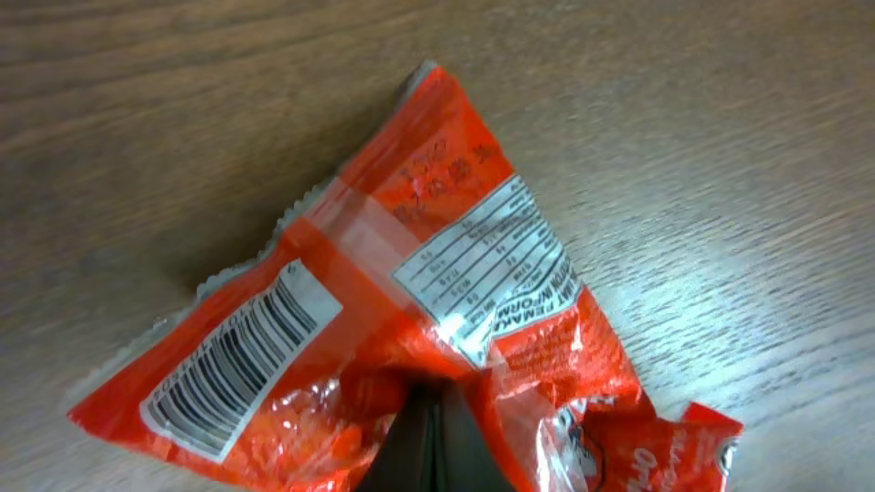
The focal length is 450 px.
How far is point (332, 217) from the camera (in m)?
0.10
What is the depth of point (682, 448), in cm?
11.6
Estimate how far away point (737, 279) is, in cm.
14.6
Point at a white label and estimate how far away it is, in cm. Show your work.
Location: (490, 279)
Endpoints: (454, 223), (530, 323)
Apparent span = √((530 - 454)² + (323 - 223)²) = 126 px
True span ≈ 2.8 cm
Distance from the camera = focal length · true span / apparent span = 450 · 2.8 / 126 = 10.0 cm
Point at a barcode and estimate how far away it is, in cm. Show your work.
Location: (198, 409)
Endpoints: (172, 440), (324, 288)
Apparent span = √((324 - 172)² + (440 - 288)²) = 215 px
True span ≈ 4.3 cm
Distance from the camera = focal length · true span / apparent span = 450 · 4.3 / 215 = 9.0 cm
